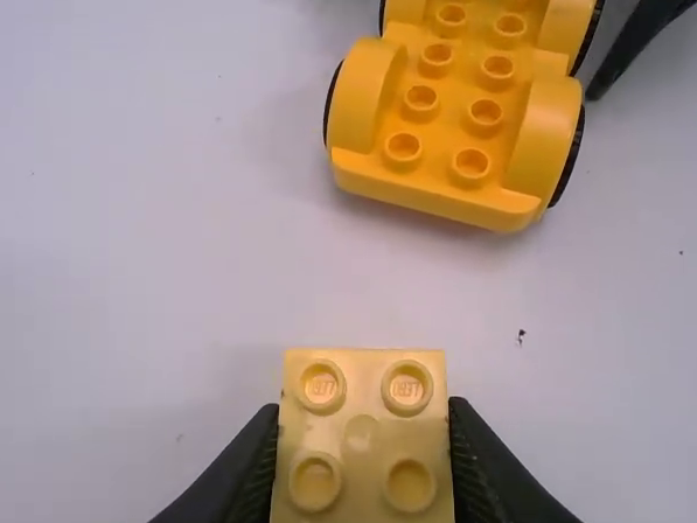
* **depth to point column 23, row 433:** 10.6 cm
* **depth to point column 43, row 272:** 12.4 cm
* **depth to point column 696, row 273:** 11.3 cm
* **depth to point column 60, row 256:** 12.5 cm
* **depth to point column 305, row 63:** 15.2 cm
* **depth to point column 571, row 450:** 9.8 cm
